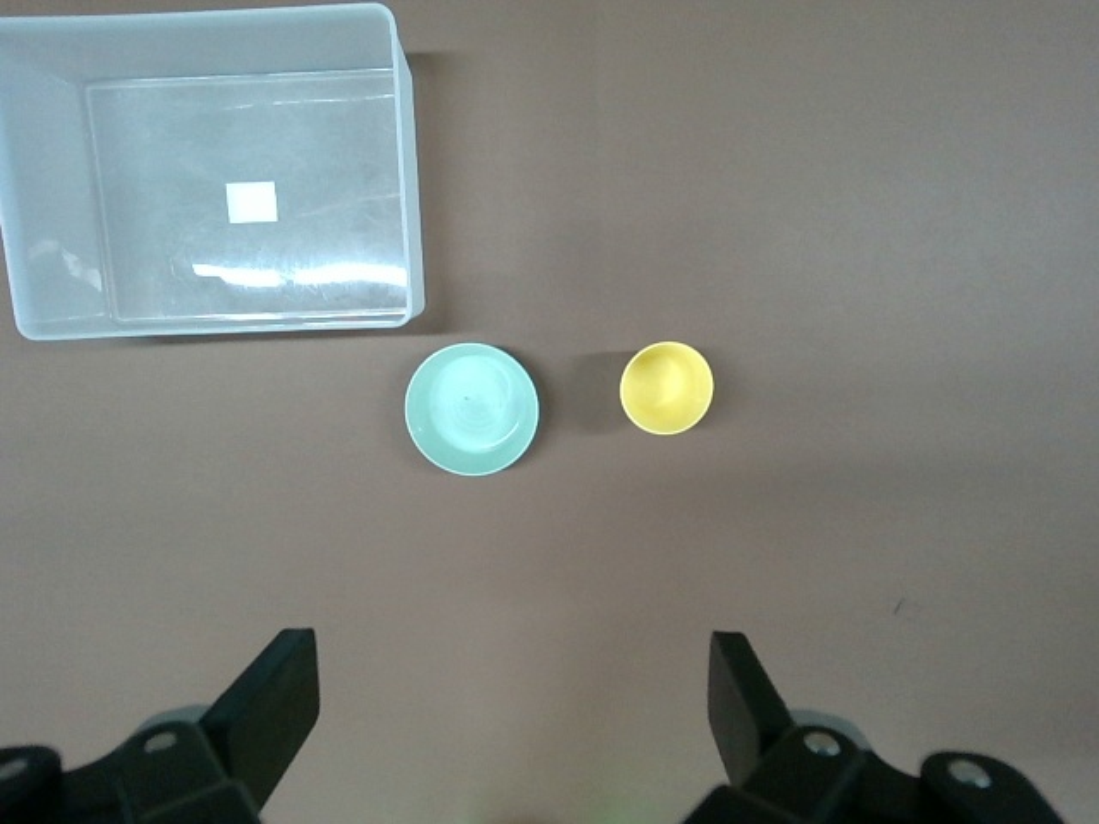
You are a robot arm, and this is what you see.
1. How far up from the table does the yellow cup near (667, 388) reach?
It stands 5.2 cm high.
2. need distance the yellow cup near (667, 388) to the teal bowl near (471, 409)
roughly 18.5 cm
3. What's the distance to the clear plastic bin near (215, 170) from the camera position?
Looks like 60.4 cm.
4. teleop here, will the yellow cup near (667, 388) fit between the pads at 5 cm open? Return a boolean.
false
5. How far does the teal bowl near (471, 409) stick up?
It stands 2.2 cm high.
